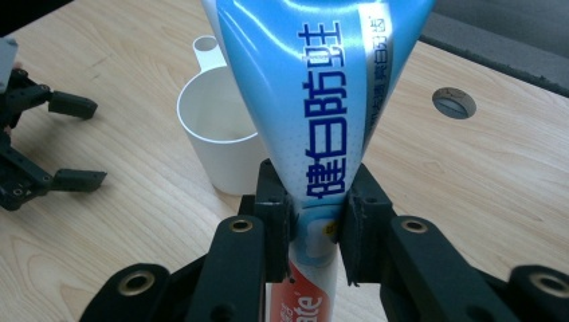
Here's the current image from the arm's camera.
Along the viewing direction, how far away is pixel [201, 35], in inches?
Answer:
15.9 inches
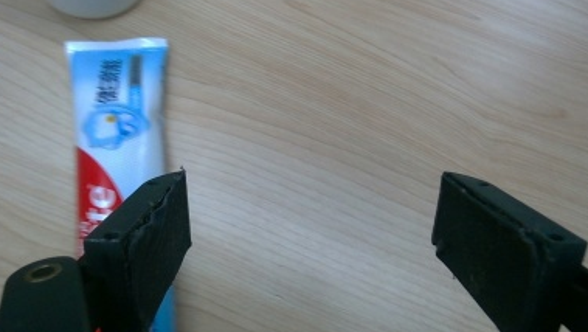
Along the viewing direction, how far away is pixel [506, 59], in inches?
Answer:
10.0 inches
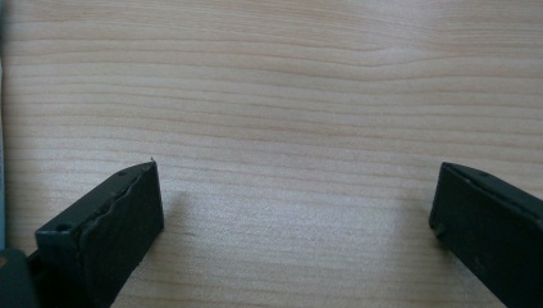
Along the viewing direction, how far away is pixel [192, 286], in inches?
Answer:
3.4 inches
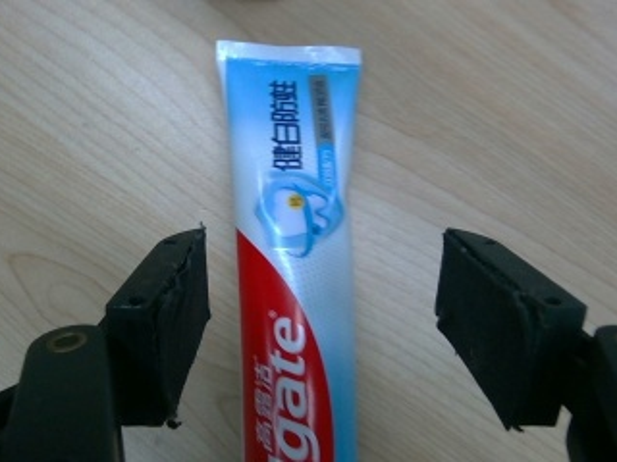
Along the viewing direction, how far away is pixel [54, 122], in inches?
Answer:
6.4 inches
